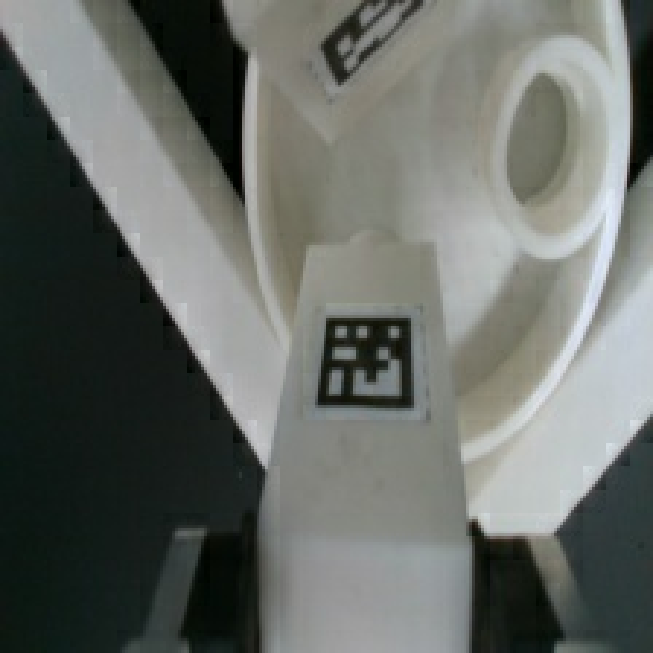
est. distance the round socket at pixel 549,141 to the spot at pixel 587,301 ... 32mm
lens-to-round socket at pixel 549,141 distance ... 139mm
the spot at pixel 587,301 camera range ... 124mm
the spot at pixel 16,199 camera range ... 169mm
